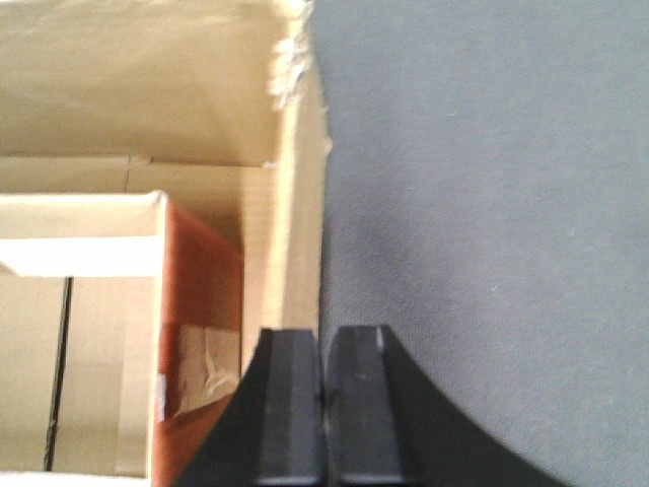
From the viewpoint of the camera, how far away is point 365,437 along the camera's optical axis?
76 millimetres

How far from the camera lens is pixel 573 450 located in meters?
0.329

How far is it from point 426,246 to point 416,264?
0.053ft

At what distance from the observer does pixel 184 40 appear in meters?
0.230

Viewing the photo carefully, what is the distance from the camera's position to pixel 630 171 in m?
0.383

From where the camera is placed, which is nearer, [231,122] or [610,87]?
[231,122]

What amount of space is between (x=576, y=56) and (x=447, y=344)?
25.9 cm

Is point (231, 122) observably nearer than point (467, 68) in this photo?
Yes

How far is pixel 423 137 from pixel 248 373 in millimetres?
339

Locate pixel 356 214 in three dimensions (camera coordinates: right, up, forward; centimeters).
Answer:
(2.6, 1.0, 39.2)

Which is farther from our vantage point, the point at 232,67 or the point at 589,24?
the point at 589,24

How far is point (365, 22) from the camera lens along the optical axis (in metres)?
0.435

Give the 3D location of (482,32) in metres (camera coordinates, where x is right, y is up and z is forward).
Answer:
(0.135, 0.166, 0.428)

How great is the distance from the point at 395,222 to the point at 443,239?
0.125ft

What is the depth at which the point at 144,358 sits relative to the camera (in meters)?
0.340

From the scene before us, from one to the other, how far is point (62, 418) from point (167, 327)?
0.188 m

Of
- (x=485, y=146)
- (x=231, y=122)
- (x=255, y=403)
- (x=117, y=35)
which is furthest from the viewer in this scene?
(x=485, y=146)

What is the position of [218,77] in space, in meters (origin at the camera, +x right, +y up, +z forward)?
(-0.055, 0.078, 0.260)

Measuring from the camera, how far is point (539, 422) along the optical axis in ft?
1.103

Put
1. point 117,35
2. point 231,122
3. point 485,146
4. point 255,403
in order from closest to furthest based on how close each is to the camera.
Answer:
point 255,403 < point 117,35 < point 231,122 < point 485,146

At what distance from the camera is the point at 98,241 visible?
0.268 m

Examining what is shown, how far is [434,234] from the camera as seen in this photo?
38.0 cm

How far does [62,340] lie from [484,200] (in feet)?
1.051
